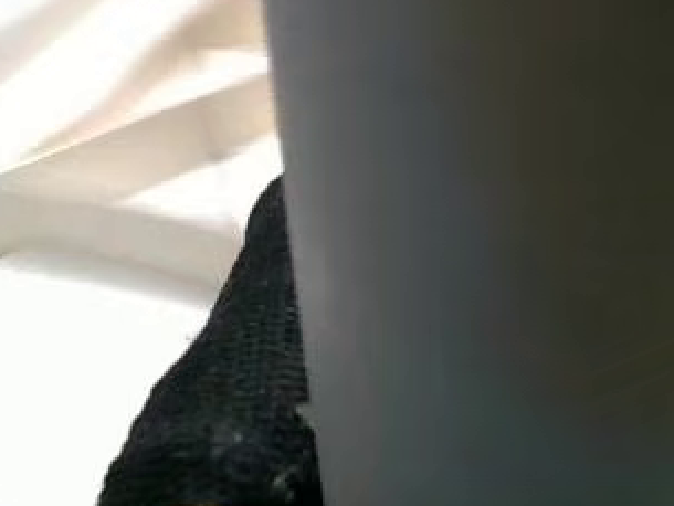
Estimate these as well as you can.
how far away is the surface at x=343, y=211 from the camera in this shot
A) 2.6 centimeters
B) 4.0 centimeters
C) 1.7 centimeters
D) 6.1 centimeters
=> D)
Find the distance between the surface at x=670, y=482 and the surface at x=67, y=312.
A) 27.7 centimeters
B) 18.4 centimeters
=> A)
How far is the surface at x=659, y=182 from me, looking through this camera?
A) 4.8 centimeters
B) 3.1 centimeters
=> A)
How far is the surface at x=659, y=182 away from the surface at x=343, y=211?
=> 2.2 centimeters
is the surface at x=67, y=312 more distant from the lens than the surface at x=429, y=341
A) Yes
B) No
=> A)
